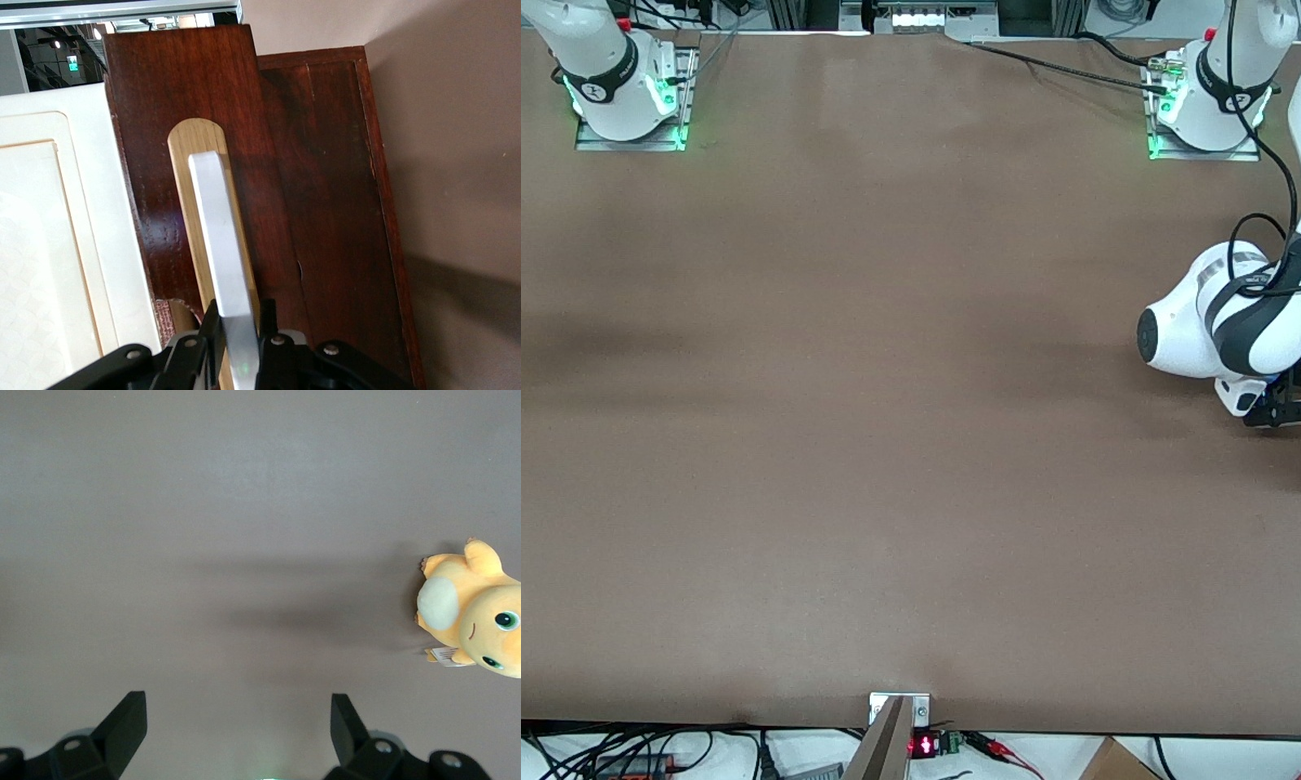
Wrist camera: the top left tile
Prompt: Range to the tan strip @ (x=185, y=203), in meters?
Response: Maybe 0.160 meters.

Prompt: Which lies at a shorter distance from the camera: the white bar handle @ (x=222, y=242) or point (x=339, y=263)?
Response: The white bar handle @ (x=222, y=242) is closest.

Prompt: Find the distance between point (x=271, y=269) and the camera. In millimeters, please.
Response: About 174 millimeters.

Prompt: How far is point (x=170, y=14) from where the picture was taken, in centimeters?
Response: I'd estimate 70.6 centimeters.

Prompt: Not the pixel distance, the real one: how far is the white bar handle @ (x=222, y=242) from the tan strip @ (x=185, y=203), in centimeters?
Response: That's roughly 3.3 centimeters.

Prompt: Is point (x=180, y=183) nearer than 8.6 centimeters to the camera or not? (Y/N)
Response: N

